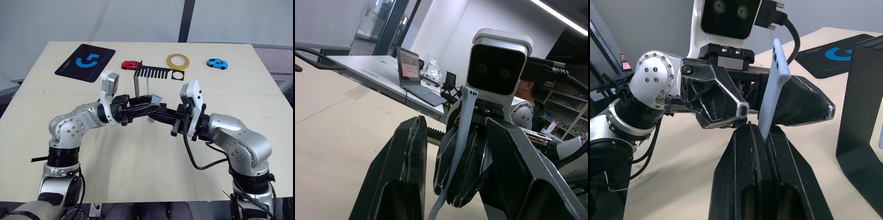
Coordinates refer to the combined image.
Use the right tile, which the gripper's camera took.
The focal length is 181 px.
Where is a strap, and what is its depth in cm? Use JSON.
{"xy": [774, 87], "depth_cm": 6.5}
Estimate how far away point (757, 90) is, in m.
0.146
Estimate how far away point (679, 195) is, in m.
0.267
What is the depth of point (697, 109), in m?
0.099
